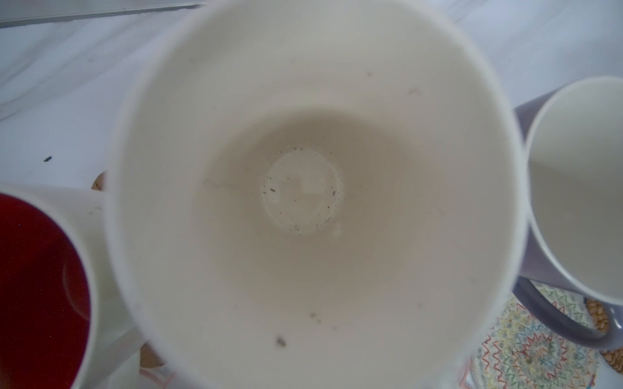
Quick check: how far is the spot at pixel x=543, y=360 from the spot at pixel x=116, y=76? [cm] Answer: 38.0
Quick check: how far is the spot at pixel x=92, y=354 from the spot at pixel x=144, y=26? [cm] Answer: 20.0
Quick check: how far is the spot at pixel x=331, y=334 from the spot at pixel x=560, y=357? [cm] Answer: 22.9
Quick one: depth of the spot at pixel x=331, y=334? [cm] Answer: 6.5
